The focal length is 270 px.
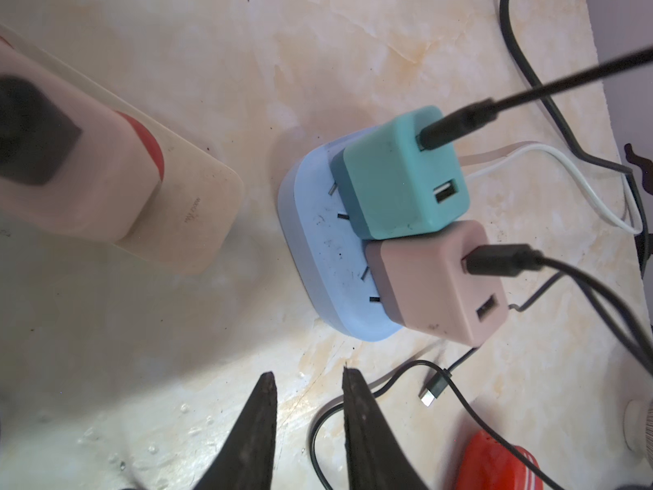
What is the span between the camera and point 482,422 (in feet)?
0.693

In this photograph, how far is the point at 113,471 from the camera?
10.9cm

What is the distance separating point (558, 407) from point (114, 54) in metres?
0.400

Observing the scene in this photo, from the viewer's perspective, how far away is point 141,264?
117 millimetres

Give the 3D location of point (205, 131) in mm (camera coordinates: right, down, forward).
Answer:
(-62, -54, 134)

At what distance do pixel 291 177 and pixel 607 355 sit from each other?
0.381 meters

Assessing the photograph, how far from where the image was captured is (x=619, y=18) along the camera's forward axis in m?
0.389

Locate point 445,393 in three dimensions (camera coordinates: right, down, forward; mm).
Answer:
(82, 97, 202)

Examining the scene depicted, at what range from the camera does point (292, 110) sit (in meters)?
0.158

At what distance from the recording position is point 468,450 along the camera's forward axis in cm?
19.9

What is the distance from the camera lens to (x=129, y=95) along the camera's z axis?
119mm

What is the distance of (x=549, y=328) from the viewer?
0.873 feet

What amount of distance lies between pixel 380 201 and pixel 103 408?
139 mm

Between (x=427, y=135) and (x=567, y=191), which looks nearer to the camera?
(x=427, y=135)

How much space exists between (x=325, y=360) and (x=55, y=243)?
0.138 metres

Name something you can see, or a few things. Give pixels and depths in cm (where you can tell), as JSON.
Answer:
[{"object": "teal adapter", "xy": [400, 178], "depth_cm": 9.9}, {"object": "thin cable", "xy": [565, 272]}, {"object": "pink adapter", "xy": [436, 292], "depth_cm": 10.5}, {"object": "blue power cube", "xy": [314, 237], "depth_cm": 12.8}, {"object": "loose plug", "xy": [434, 388], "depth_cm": 19.4}, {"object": "stiff USB plug", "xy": [500, 260], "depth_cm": 9.1}]

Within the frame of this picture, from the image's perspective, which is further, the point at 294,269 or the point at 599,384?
the point at 599,384

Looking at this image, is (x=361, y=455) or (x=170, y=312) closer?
(x=361, y=455)
